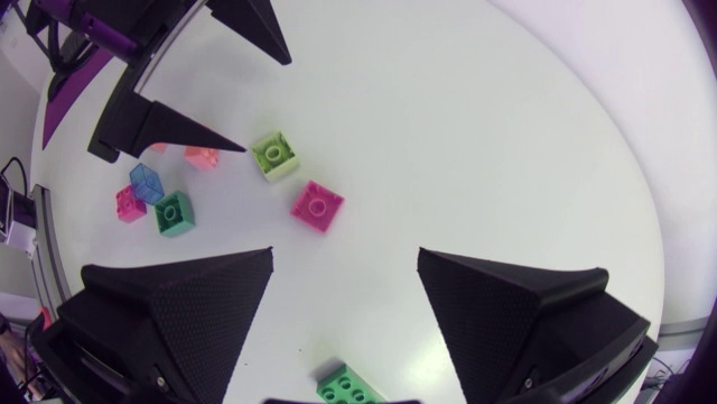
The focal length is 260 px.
Report the depth value at point (374, 137). Answer in mm. Answer in JSON.
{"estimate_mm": 236}
Report the depth value at the red brick near (317, 207). Answer in mm. Answer in JSON.
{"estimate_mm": 197}
Report the depth value at point (519, 112). Answer in mm. Answer in JSON.
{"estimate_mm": 259}
Report the depth value at point (340, 267). Answer in mm. Answer in JSON.
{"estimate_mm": 199}
